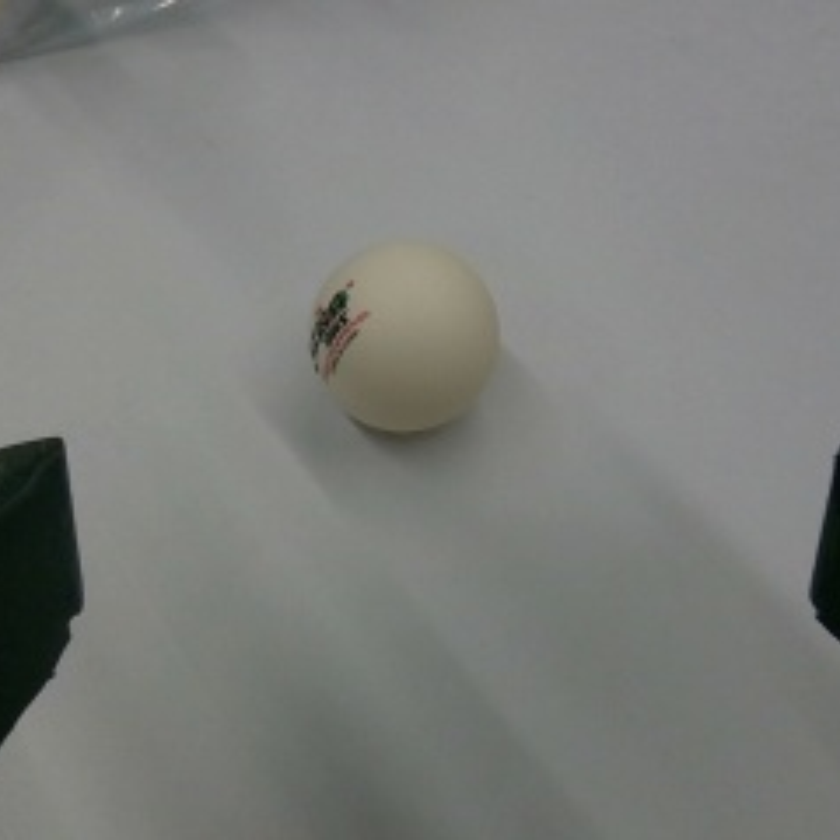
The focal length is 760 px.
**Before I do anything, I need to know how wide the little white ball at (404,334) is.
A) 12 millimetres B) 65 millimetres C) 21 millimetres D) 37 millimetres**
D)

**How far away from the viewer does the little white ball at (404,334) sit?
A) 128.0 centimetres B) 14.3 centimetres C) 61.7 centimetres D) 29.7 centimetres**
B)

